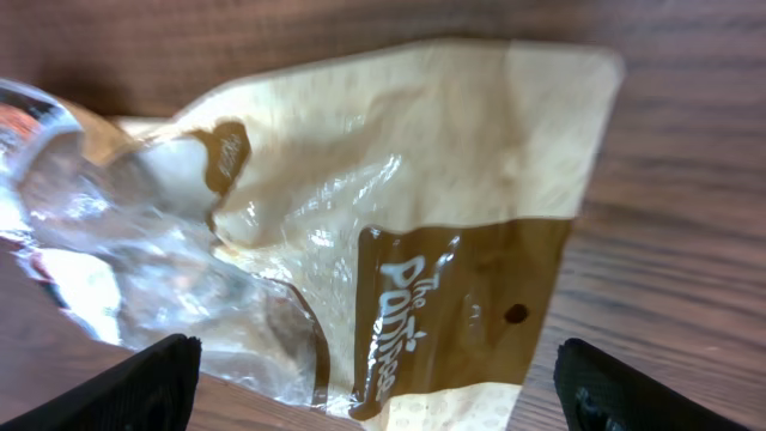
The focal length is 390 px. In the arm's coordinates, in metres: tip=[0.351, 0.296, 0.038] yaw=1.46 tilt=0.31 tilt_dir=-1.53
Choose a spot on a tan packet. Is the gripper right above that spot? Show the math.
Tan packet: pixel (400, 207)
Going straight down, the gripper lands at: (418, 260)
Gap right in the picture ≈ -0.002 m
Gap up in the picture ≈ 0.029 m
Picture right, in the arm's axes = (cos(yaw), sin(yaw)) = (cos(1.46), sin(1.46)) = (0.111, 0.994)
Picture up, in the arm's axes = (-sin(yaw), cos(yaw)) = (-0.994, 0.111)
Move = gap right × picture right + gap up × picture up = -0.002 × (0.111, 0.994) + 0.029 × (-0.994, 0.111) = (-0.029, 0.001) m
New position = tip + move = (0.351, 0.296) + (-0.029, 0.001) = (0.322, 0.297) m
Distance to move = √((-0.029)² + 0.001²) = 0.029 m
Lined up (within 0.02 m)? 0.029 ≥ 0.02, so no
